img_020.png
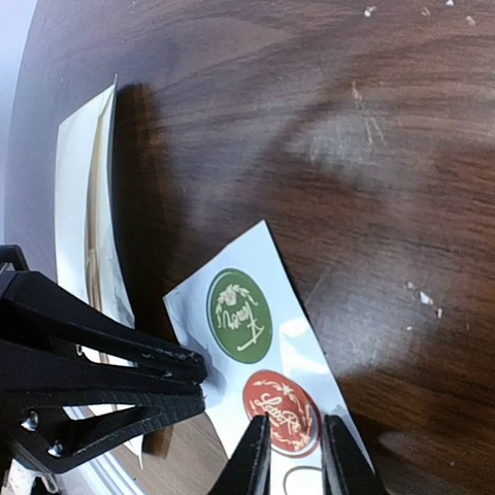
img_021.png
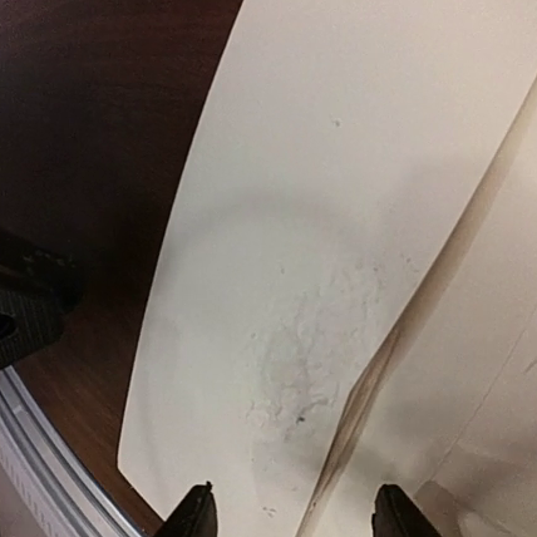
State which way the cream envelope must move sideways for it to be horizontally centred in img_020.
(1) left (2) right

2

